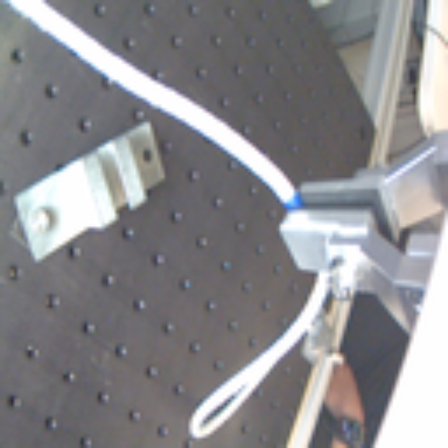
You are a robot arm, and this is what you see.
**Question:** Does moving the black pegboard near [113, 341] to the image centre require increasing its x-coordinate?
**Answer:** Yes.

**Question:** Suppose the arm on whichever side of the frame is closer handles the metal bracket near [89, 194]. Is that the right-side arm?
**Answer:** No.

